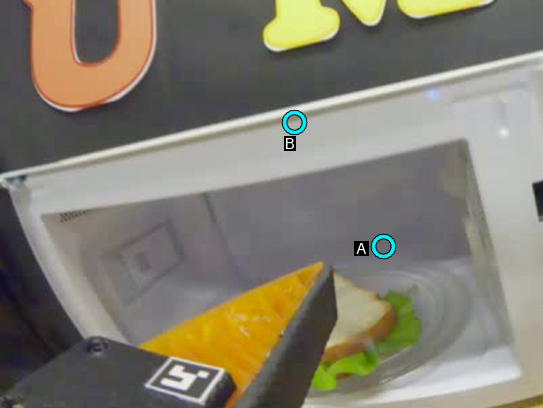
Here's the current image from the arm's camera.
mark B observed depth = 20.2 cm
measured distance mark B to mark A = 30.0 cm
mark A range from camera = 46.4 cm
